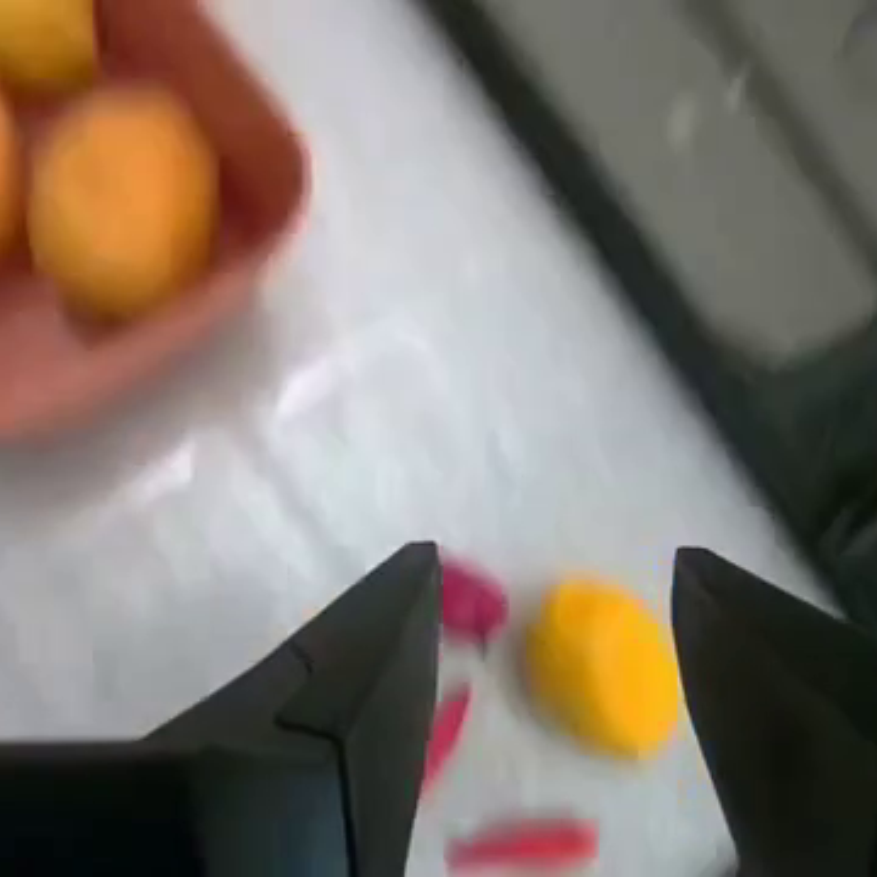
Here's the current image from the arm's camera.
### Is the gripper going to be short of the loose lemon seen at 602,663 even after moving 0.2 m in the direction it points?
No.

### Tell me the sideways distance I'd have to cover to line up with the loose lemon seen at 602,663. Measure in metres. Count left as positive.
-0.028

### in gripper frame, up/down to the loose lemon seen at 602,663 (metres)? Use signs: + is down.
0.111

